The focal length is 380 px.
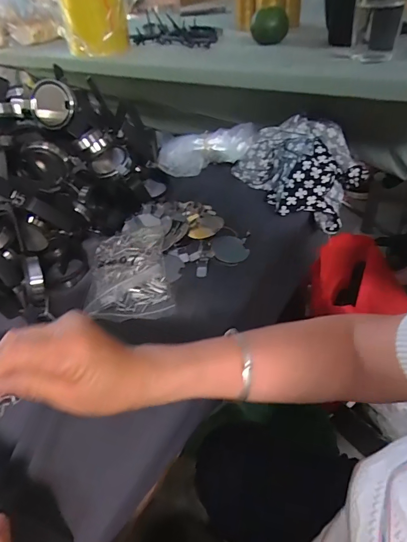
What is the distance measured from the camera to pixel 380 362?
32.2cm

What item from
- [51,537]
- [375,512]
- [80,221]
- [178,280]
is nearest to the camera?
[375,512]

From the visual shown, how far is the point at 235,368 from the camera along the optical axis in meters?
0.322

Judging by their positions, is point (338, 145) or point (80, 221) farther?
point (338, 145)

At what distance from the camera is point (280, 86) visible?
58.5 centimetres

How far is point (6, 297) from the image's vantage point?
46.4cm

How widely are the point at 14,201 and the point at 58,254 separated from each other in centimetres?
9.2

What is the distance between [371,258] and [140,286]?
22.34 inches

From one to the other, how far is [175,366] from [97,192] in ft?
1.341

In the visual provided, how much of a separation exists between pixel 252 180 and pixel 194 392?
0.470 meters

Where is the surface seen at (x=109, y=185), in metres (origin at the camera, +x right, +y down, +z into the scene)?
(-0.152, -0.139, 0.606)

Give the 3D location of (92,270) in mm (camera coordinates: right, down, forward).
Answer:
(-154, 0, 521)

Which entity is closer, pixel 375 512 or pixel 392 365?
pixel 375 512

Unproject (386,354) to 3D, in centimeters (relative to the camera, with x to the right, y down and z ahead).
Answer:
(15.4, 7.1, 31.8)

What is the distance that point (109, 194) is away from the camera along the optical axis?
62.1 centimetres

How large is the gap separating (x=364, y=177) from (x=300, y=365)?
17.20 inches

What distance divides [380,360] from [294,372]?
0.072m

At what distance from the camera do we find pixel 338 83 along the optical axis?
0.536 meters

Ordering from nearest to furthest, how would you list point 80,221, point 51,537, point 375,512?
point 375,512 < point 51,537 < point 80,221

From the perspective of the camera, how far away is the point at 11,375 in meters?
0.249

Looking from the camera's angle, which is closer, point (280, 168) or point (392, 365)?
point (392, 365)

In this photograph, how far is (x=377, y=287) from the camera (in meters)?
0.768

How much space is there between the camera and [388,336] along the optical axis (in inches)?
12.48
